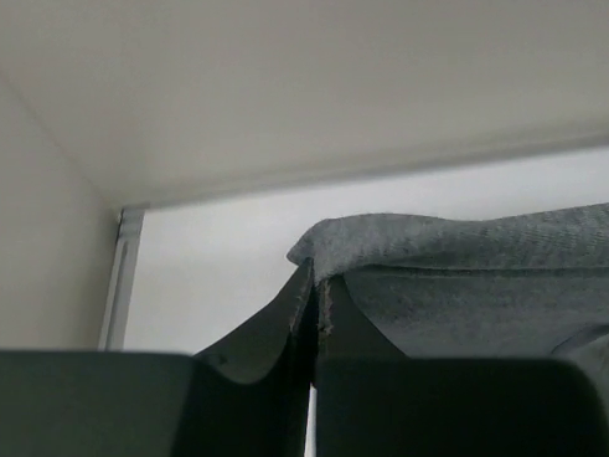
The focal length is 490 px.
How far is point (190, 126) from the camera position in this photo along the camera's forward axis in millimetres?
706

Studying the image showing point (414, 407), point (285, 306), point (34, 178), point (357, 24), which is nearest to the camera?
point (414, 407)

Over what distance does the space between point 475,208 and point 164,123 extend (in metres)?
0.484

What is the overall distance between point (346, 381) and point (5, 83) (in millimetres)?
733

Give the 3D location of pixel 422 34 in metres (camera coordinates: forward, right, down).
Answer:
(0.594, 0.148, -0.244)

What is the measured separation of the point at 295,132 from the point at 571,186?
1.457 feet

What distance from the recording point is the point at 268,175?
810mm

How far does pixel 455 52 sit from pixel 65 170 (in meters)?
0.587

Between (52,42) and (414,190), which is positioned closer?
(52,42)

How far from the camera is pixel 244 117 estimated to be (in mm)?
698

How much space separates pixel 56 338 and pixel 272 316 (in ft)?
2.229

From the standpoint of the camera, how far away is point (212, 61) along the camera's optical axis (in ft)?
2.018

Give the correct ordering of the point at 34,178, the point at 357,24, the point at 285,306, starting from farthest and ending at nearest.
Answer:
the point at 34,178 > the point at 357,24 > the point at 285,306

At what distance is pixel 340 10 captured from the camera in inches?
22.11

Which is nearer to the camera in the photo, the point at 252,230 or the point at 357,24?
the point at 357,24

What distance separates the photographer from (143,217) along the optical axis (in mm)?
834

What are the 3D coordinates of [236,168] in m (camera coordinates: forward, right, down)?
(0.790, -0.108, -0.097)

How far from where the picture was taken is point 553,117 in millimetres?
733

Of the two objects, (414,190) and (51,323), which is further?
(414,190)

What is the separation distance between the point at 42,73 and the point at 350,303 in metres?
0.647

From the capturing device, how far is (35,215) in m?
0.665

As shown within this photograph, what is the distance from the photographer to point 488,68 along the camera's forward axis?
646mm

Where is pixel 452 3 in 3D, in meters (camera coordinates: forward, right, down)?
(0.559, 0.176, -0.269)
